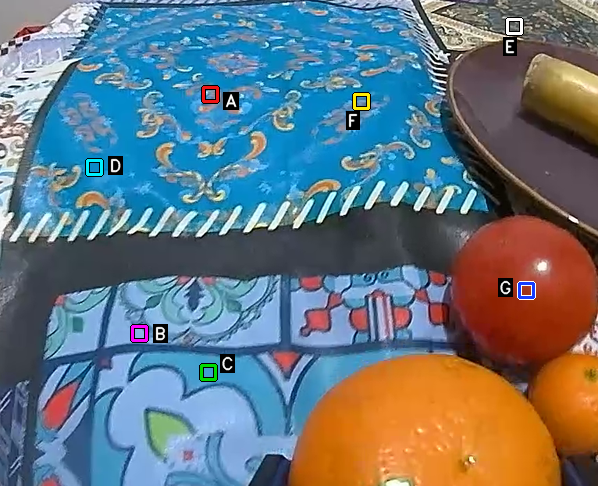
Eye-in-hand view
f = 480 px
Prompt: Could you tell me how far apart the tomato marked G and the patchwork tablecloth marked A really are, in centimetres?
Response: 18.5 cm

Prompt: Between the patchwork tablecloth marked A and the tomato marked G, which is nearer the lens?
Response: The tomato

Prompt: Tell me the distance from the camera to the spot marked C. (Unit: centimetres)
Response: 14.8 cm

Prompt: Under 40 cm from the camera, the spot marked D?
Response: Yes

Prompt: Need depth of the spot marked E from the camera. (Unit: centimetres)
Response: 35.3 cm

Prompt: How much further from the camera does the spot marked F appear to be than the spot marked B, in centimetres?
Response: 7.3 cm

